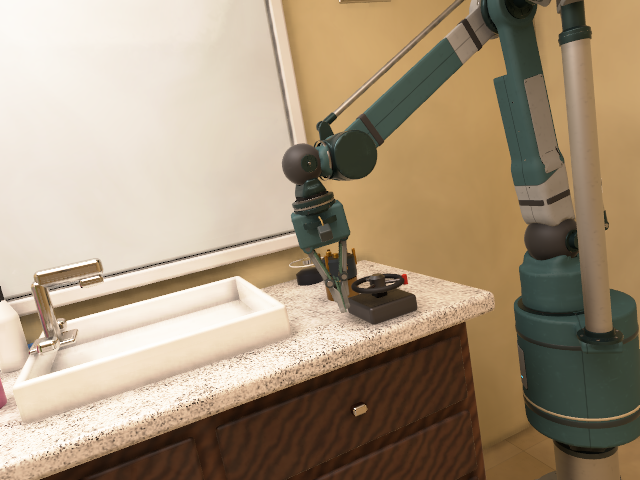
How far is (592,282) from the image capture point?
101.0 centimetres

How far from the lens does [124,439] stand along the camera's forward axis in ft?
2.559

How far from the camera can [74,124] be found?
3.962ft

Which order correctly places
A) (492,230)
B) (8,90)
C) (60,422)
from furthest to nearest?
(492,230), (8,90), (60,422)

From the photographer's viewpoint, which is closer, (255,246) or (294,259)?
(255,246)

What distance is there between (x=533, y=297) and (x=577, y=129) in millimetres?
466

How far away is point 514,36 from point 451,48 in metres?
0.147

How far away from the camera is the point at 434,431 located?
1.084 m

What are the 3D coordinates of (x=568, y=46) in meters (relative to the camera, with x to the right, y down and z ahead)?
(0.495, -0.385, 0.935)

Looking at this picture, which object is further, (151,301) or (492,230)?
(492,230)

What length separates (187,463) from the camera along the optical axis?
0.859m

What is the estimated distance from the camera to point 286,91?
1.422m

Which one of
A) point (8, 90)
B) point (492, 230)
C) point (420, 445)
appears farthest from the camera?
point (492, 230)

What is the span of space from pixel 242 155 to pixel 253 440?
80.4cm

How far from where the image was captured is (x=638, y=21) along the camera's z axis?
59.35 inches

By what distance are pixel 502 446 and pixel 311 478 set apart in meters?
1.264

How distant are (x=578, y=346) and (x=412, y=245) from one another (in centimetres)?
67.6

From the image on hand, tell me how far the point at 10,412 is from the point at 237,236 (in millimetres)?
700

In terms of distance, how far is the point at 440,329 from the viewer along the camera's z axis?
102.8 centimetres

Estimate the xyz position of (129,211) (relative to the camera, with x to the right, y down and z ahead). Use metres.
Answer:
(-0.518, -0.078, 1.277)

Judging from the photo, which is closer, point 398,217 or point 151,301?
point 151,301

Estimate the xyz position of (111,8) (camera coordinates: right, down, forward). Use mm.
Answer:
(-541, -601, 1219)

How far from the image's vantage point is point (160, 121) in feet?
4.230
